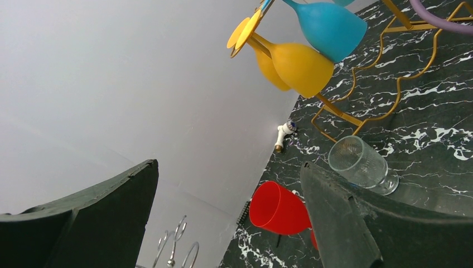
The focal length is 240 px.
**Question:** You're trying to reach the red cup at [278, 210]. Move left or right?
**Answer:** right

**Question:** would 0.1 m of forward travel leave the gripper short of the red cup at [278, 210]
Write 1 for yes and 0 for no.
**Answer:** 0

